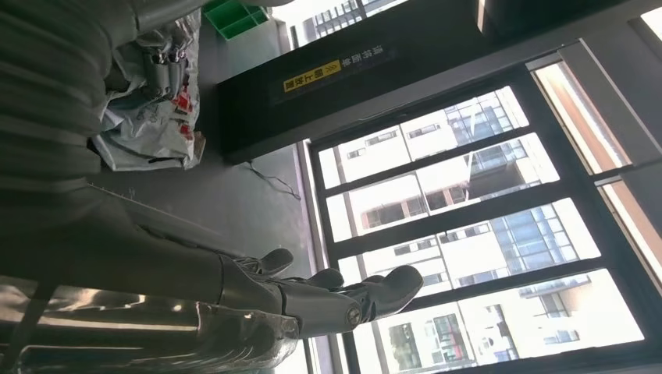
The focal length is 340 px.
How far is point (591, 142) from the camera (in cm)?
278.9
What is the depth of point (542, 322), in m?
2.473
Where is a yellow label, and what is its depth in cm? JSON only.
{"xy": [332, 68], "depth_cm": 49.9}
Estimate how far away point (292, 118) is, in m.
0.495
